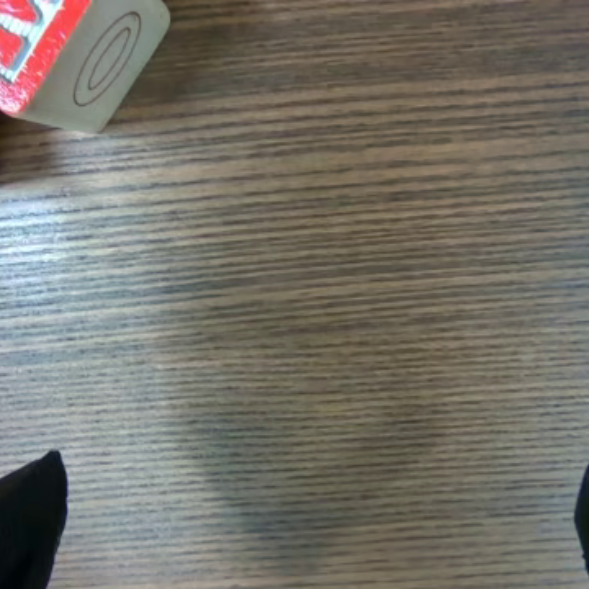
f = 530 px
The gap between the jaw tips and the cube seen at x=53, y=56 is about 8 cm.
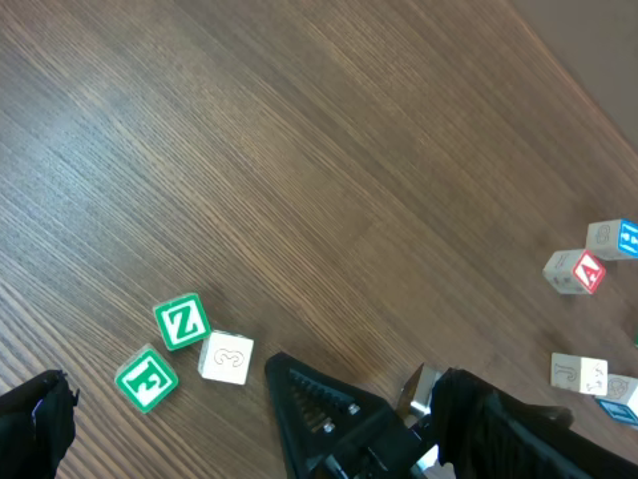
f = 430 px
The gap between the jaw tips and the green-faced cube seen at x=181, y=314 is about 19 cm.
